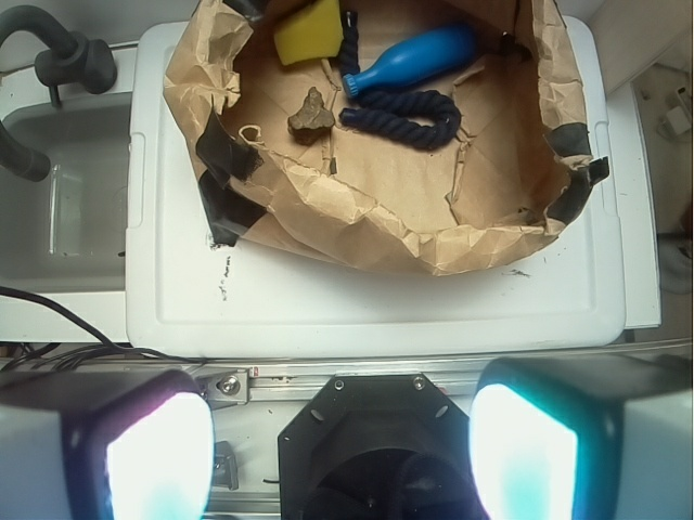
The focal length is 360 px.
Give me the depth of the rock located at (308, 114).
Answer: about 26.7 cm
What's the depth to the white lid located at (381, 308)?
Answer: about 28.3 cm
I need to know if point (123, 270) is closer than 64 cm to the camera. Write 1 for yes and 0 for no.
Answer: 1
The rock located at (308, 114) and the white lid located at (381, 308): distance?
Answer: about 15.9 cm
